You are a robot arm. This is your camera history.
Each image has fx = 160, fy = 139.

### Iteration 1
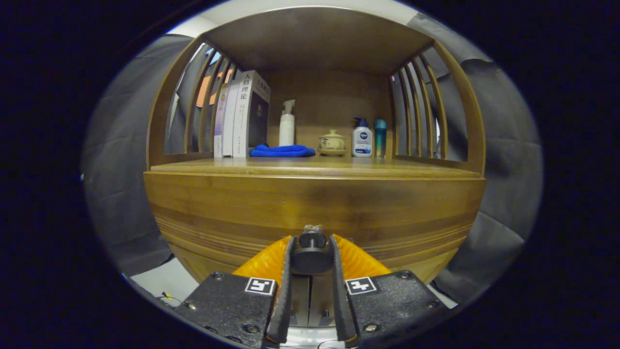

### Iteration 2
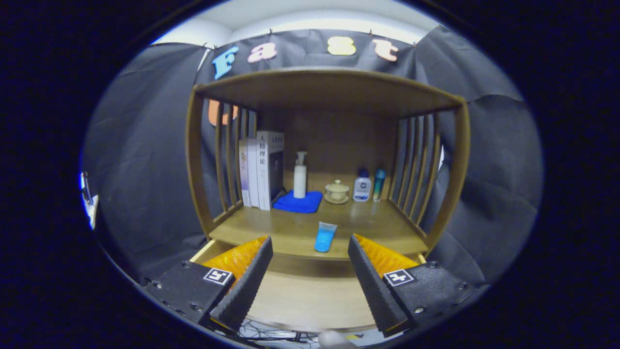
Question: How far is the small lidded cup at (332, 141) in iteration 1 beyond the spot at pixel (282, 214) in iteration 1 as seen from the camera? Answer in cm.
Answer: 30.8

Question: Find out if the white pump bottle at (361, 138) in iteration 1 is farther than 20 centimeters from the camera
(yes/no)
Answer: Yes.

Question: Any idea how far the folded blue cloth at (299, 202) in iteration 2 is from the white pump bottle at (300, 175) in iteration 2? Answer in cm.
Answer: 10.4

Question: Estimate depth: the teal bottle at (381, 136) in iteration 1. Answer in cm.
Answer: 48.4

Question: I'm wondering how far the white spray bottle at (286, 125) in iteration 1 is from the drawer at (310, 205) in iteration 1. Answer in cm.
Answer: 40.0

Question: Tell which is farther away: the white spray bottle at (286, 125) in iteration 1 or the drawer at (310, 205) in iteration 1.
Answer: white spray bottle

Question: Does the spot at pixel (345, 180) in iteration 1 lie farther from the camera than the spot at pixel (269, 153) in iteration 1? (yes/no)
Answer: No.

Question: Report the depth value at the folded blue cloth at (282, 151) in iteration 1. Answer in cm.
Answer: 37.8

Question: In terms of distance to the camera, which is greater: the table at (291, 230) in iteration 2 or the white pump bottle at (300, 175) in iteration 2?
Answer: white pump bottle

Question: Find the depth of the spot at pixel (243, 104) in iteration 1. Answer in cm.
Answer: 33.5

